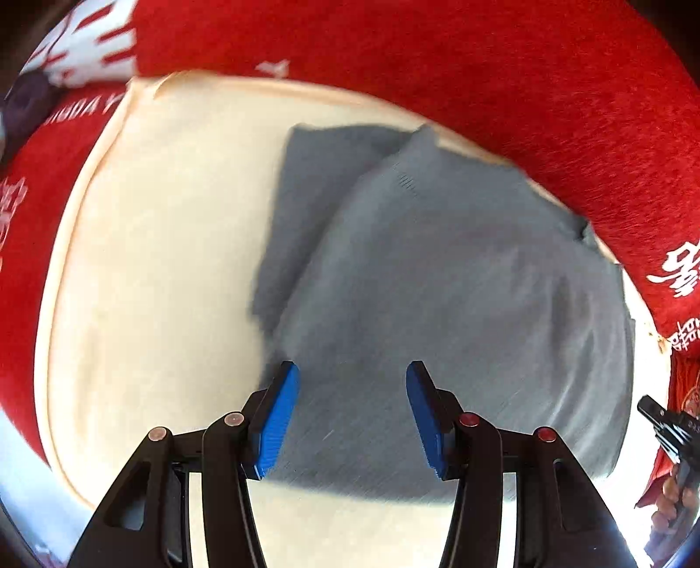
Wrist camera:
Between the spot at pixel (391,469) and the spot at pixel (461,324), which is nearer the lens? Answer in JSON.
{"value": "spot at pixel (391,469)"}

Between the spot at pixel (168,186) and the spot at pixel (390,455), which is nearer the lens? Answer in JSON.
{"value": "spot at pixel (390,455)"}

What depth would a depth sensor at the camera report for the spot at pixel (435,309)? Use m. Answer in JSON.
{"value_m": 0.158}

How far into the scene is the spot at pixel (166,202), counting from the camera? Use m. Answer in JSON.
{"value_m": 0.158}

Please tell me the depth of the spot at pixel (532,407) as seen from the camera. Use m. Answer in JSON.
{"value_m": 0.152}

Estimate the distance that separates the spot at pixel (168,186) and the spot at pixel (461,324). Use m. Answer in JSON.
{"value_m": 0.232}

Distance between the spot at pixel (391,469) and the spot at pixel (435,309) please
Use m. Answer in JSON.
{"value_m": 0.102}

